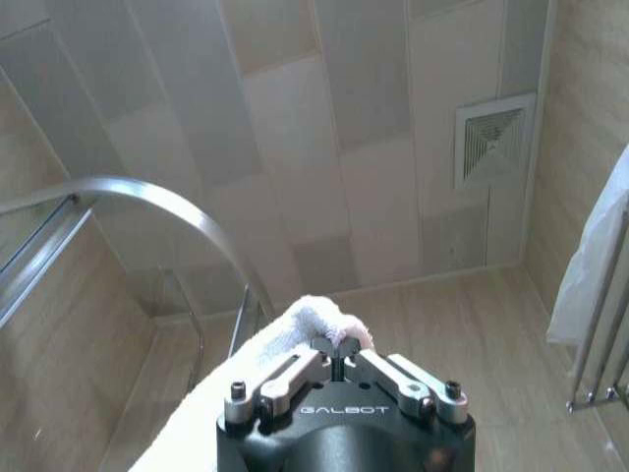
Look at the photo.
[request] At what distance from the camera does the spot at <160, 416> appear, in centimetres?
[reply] 135.9 cm
